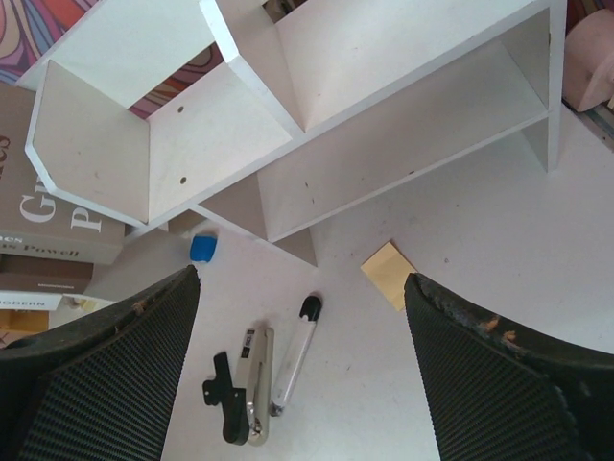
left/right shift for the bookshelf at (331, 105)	right: 0.8 inches
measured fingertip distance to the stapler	15.5 inches
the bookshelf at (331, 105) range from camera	11.7 inches
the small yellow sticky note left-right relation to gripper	right
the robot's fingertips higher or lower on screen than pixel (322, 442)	higher
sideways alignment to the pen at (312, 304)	right: 0.3 inches
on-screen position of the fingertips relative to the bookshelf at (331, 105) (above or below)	below
